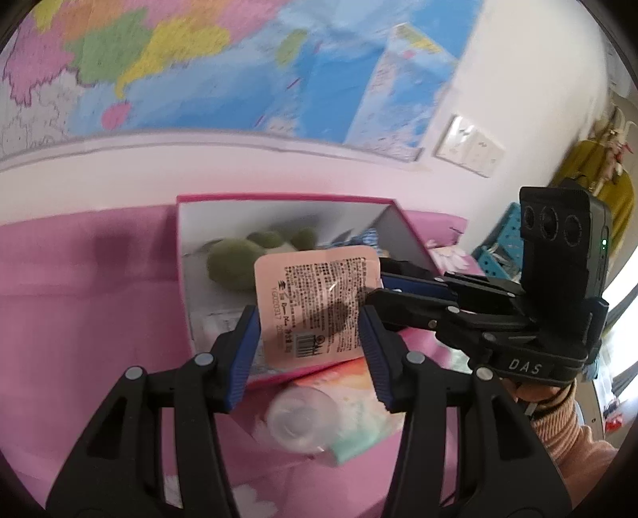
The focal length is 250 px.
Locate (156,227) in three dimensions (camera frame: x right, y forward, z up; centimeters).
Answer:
(-18.1, 25.0, 2.8)

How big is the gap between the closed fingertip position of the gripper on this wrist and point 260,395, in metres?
0.137

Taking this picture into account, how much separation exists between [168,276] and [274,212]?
0.147 metres

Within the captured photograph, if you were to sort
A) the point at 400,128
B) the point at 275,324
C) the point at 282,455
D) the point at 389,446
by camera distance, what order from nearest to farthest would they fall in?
the point at 275,324
the point at 282,455
the point at 389,446
the point at 400,128

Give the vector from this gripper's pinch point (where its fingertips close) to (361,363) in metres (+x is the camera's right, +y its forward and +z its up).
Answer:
(0.048, 0.078, -0.069)

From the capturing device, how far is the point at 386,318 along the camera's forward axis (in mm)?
122

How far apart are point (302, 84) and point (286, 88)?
0.018 metres

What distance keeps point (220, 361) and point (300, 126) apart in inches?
9.98

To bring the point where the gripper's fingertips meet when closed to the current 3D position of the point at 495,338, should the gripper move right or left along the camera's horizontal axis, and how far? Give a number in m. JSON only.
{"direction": "right", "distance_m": 0.080}

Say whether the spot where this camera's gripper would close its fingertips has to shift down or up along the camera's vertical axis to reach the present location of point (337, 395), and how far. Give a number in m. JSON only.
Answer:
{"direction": "down", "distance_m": 0.085}

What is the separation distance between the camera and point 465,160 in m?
0.382

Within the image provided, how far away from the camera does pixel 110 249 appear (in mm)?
226

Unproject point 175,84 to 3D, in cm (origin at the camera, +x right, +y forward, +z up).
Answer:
(-12.6, 16.6, 15.8)

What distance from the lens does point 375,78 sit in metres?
0.228

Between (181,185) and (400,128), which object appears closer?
(181,185)

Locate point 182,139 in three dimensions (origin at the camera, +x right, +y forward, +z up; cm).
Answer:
(-13.3, 21.2, 11.7)

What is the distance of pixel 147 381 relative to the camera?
6.0 cm

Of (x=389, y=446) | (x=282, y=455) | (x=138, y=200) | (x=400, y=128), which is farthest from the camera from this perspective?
(x=400, y=128)

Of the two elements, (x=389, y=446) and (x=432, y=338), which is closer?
(x=389, y=446)

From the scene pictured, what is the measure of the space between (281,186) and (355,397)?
0.256 m

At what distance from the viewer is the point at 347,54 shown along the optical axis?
0.647ft

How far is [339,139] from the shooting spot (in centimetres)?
28.3

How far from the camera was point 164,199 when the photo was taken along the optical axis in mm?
253

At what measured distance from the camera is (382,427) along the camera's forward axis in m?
0.165

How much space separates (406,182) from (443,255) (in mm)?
200

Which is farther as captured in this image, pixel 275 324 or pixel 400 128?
pixel 400 128

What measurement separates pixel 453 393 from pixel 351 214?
0.278 m
